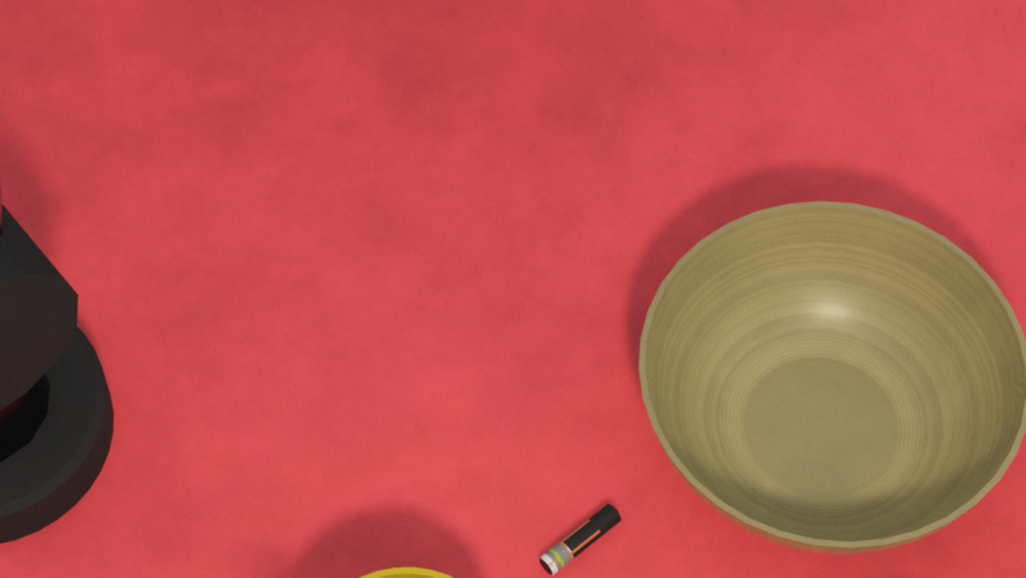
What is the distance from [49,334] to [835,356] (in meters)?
0.393

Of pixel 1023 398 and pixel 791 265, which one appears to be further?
pixel 791 265

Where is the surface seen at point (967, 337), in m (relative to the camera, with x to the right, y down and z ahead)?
(0.222, 0.023, 1.157)

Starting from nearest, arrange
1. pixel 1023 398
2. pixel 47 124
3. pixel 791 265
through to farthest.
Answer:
1. pixel 1023 398
2. pixel 791 265
3. pixel 47 124

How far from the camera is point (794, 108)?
1.266 metres

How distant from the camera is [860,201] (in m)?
1.236

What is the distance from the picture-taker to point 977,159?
1.249 m

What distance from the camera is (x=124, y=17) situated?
1.296 m

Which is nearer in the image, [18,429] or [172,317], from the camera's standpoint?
[18,429]

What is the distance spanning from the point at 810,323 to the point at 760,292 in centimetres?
3.1

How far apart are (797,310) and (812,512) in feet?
0.354

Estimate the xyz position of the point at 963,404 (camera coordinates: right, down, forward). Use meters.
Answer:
(0.219, 0.056, 1.153)

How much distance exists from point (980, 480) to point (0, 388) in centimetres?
45.1

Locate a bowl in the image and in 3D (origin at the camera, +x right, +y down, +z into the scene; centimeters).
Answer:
(834, 376), at (16.0, 4.4, 117.9)

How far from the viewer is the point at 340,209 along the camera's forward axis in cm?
123.4

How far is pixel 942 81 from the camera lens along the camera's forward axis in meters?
1.275

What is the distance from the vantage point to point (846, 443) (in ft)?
3.807

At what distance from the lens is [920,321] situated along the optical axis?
3.850ft
